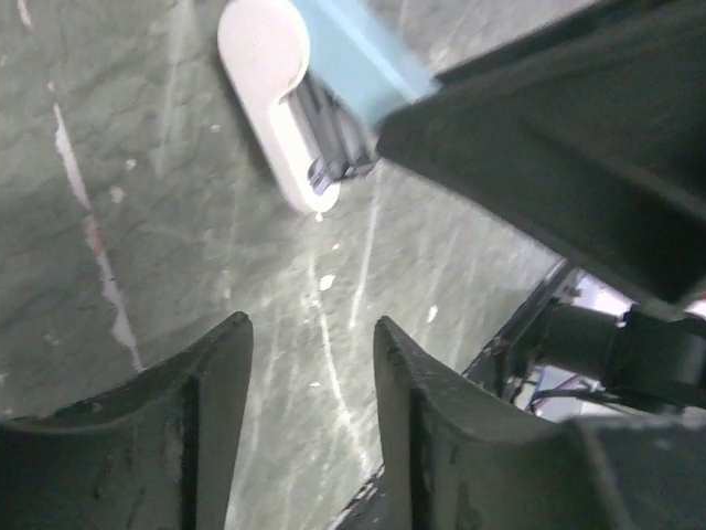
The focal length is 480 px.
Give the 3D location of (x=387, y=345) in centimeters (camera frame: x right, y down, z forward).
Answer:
(0.9, 2.1, 12.5)

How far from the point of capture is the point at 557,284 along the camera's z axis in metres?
0.49

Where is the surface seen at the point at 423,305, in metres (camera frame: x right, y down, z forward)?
(0.040, 0.023, 0.275)

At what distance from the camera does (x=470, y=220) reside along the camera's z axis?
30.3 centimetres

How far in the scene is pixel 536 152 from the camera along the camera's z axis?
11.2 cm

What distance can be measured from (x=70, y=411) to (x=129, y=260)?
2.43 inches

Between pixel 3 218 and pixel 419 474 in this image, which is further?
pixel 3 218

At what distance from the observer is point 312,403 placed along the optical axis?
0.692ft

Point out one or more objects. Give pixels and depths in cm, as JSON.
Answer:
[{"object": "stapler", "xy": [273, 98], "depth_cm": 12.9}]

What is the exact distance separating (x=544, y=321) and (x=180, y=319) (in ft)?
1.25

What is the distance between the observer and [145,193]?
12.8 cm

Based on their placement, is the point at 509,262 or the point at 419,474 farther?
the point at 509,262

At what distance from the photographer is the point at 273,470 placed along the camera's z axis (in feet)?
0.65

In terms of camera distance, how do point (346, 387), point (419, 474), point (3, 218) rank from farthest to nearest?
point (346, 387), point (3, 218), point (419, 474)

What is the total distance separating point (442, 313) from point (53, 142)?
23.7 cm

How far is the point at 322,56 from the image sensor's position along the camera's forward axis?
4.72 inches

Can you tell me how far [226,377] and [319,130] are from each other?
73 millimetres

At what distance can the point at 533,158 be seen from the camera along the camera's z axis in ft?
0.37
